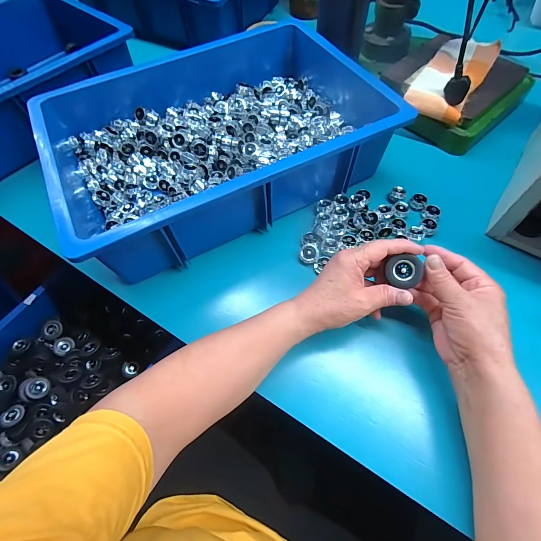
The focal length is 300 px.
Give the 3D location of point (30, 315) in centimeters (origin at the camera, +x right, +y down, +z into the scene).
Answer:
(-45.2, 8.5, 56.4)

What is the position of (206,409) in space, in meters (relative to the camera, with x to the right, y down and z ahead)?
(-0.060, 0.132, 0.284)

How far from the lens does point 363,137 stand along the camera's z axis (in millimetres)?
368

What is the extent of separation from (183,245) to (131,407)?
0.186 m

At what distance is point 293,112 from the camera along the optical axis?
19.36 inches

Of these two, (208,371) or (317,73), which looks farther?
(317,73)

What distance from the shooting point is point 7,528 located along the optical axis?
6.60 inches

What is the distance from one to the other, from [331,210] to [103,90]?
41.9 centimetres

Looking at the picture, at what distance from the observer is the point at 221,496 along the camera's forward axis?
1.381 ft

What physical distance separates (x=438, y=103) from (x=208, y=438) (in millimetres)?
629

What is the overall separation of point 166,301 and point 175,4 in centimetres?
63.2

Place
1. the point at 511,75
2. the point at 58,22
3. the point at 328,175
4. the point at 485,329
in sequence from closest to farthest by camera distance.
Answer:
the point at 485,329, the point at 328,175, the point at 511,75, the point at 58,22

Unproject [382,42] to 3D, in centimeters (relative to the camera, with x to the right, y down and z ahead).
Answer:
(21.3, -43.3, 56.8)

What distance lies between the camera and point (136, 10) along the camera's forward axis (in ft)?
2.263

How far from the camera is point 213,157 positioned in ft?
1.530

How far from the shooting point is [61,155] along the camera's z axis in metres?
0.457

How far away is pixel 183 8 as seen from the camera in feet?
2.074

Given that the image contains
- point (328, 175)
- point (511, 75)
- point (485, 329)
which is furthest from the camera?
point (511, 75)

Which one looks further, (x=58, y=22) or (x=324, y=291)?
(x=58, y=22)

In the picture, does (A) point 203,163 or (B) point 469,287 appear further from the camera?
(A) point 203,163

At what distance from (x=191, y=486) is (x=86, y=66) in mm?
691

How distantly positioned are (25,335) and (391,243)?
659 millimetres

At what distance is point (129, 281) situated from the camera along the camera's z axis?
0.399m
